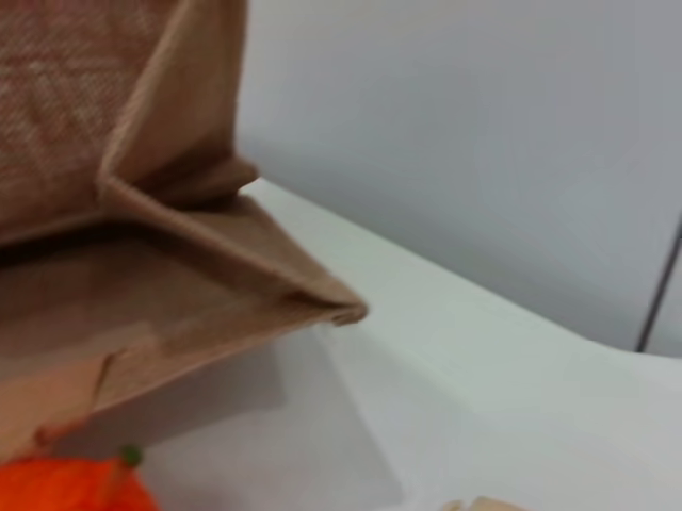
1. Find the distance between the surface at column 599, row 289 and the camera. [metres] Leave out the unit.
0.326
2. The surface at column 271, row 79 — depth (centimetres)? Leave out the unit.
45.6
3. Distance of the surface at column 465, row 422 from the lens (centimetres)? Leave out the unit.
24.5
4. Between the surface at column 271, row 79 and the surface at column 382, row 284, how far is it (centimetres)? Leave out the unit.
20.4
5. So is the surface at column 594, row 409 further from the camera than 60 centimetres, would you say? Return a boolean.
False
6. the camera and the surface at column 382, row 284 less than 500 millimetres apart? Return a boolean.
True
